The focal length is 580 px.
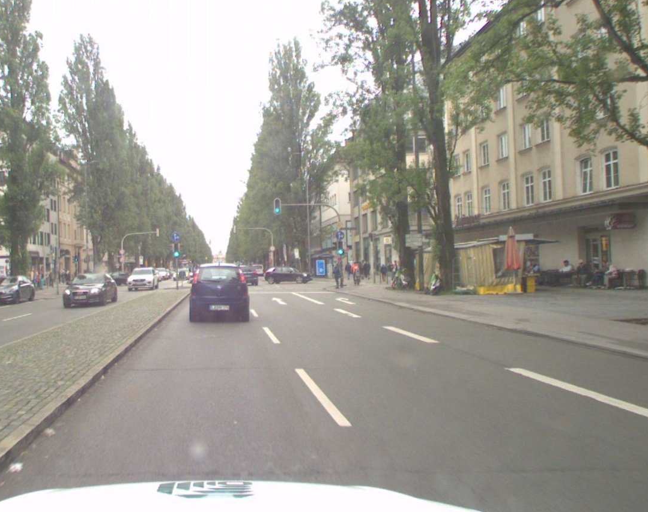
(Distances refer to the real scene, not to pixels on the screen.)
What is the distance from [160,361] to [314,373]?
98.0 inches

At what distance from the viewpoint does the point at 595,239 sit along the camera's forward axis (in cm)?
3067

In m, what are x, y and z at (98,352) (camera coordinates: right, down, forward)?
(-3.70, 1.55, 8.91)

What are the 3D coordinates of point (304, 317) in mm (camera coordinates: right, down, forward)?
(-765, 1788, 17468)

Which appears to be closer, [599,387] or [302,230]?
[599,387]

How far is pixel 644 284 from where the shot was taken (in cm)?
2716

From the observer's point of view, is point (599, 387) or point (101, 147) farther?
point (101, 147)

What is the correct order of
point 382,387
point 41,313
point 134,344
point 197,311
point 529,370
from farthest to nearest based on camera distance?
point 41,313 > point 197,311 > point 134,344 > point 529,370 > point 382,387

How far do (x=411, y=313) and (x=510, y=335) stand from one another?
19.2 feet

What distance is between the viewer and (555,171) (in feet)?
109

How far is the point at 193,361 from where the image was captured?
9.02m

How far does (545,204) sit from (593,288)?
7.28m

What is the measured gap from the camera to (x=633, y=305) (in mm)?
19400

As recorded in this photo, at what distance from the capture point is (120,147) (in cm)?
7285

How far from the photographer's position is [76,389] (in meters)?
6.14

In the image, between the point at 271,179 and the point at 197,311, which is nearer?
the point at 197,311

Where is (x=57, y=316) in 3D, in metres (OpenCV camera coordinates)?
(-8.88, 1.99, 17.88)

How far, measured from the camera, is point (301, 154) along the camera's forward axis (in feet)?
248

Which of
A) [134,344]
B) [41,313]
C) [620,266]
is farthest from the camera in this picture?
[620,266]

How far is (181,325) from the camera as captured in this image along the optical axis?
1433 centimetres

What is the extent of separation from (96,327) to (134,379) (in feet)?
19.8

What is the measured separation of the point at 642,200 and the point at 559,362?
18759 mm

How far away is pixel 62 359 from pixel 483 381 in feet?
19.1
